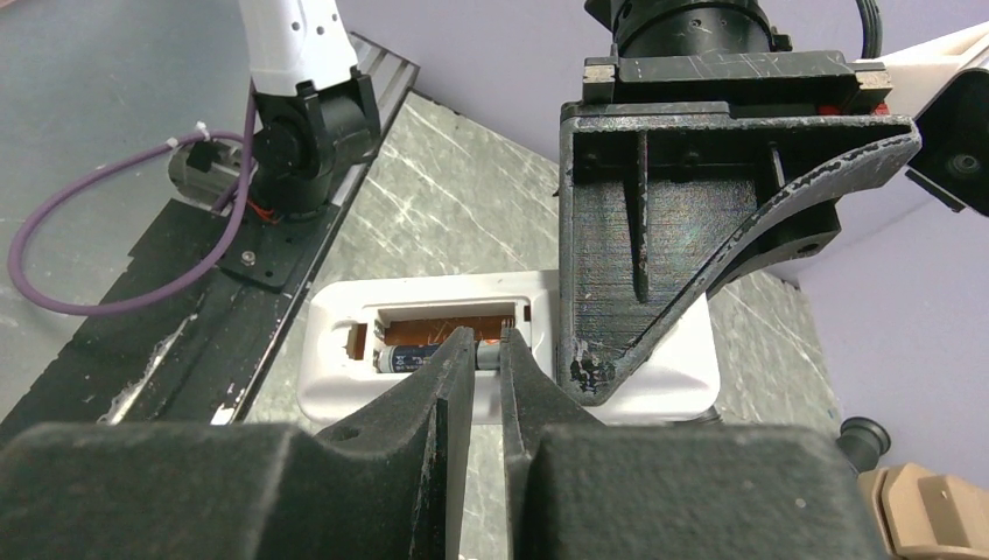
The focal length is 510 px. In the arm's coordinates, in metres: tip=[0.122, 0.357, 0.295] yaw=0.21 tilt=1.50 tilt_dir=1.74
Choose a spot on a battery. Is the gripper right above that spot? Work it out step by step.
Battery: at (400, 358)
Spot straight below the gripper: (319, 513)
Error right in the picture ≈ -0.018 m (measured in the arm's xy plane; from this camera angle, the point appears right of the landing spot)
Error up in the picture ≈ 0.000 m
Picture right, in the arm's axes = (cos(yaw), sin(yaw)) = (cos(0.21), sin(0.21)) = (0.978, 0.208)
Picture up, in the arm's axes = (-sin(yaw), cos(yaw)) = (-0.208, 0.978)
Move = error right * picture right + error up * picture up = -0.018 * (0.978, 0.208) + 0.000 * (-0.208, 0.978) = (-0.018, -0.004) m
Goal = tip + move = (0.122, 0.357) + (-0.018, -0.004) = (0.104, 0.353) m
Distance to move = sqrt((-0.018)^2 + (-0.004)^2) = 0.018 m
Lined up (within 0.02 m)? 0.018 < 0.02, so yes
